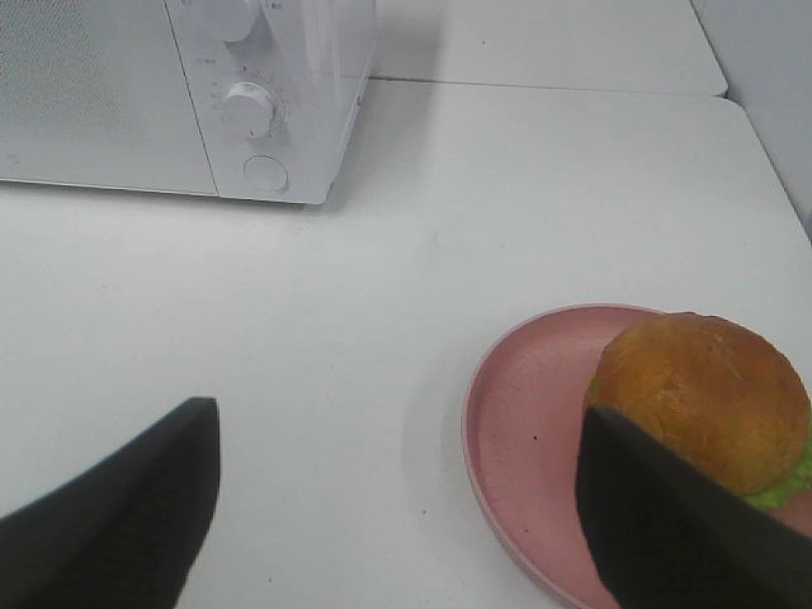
The left/right displacement of the round pink plate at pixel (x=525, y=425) relative to the tool tip is 7.9 cm right.
In the photo, the burger is found to the right of the gripper.
Along the gripper's pointing direction, the round pink plate lies ahead of the fingertips by 23.3 cm.
Projected onto the approach axis, the distance from the fingertips to the burger comes to 15.4 cm.
